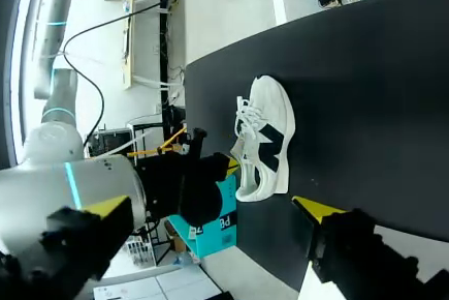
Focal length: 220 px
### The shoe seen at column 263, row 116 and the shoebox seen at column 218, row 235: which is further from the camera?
shoebox

